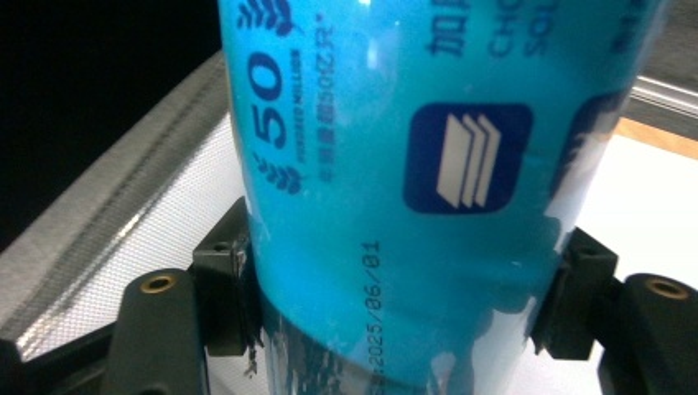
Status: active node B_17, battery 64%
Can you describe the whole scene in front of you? A glossy blue cylindrical package with printed writing fills the middle of my view, with black gripper parts on both sides of it. Behind it are a white surface and a grey-edged, mesh-like panel, and the upper left corner is very dark.
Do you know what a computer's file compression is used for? It makes files smaller so they take up less storage space and are quicker to send.
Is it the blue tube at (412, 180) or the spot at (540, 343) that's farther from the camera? the spot at (540, 343)
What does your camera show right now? My camera shows a shiny blue cylindrical package with printed text, held up close between two black gripper jaws.
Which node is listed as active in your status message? The active node is B_17.
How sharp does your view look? Slightly blurry and grainy.
